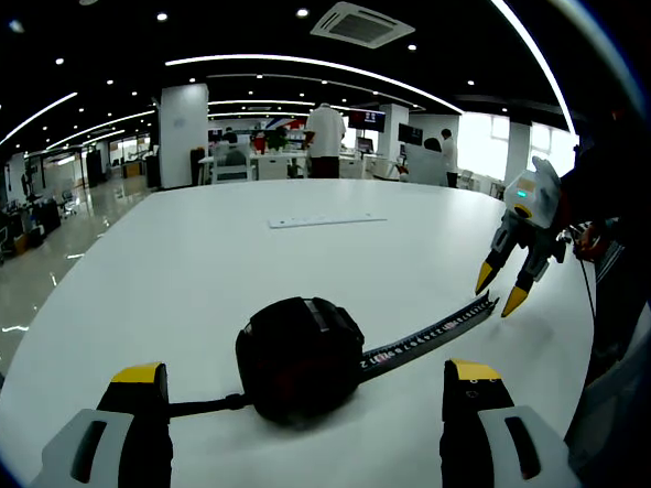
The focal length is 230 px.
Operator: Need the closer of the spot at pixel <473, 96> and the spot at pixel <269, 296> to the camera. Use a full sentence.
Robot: In this photo, of the spot at pixel <473, 96> and the spot at pixel <269, 296>, the one closer to the camera is the spot at pixel <269, 296>.
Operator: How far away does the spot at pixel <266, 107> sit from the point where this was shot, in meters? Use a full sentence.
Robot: From where the picture was taken, the spot at pixel <266, 107> is about 5.3m away.
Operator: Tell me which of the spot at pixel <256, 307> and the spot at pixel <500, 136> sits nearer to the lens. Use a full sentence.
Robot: The spot at pixel <256, 307> and the spot at pixel <500, 136> differ in depth, and the closer of them is the spot at pixel <256, 307>.
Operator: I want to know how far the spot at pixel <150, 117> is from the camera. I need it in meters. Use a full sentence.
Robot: Looking through the camera, the spot at pixel <150, 117> is about 4.0m away.
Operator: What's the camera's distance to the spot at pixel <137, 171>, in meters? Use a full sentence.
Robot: The estimated depth of the spot at pixel <137, 171> from the camera is 4.0m.
